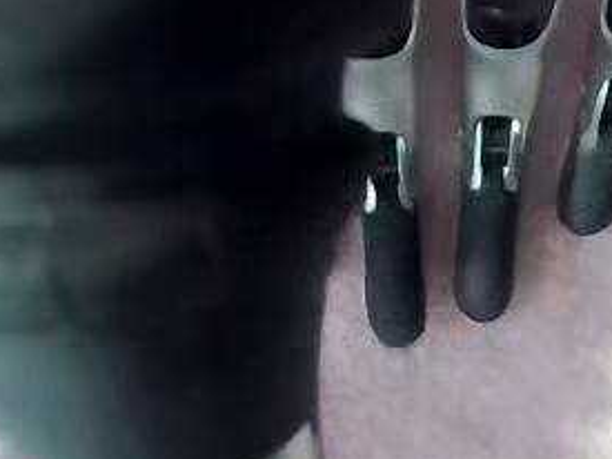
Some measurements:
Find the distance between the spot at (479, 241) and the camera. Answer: About 5.2 inches
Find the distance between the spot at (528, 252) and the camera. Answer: About 5.6 inches
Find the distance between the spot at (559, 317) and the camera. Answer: About 5.7 inches
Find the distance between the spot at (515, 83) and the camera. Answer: About 4.6 inches
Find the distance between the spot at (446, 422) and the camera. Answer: About 6.2 inches
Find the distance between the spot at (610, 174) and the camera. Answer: About 5.1 inches
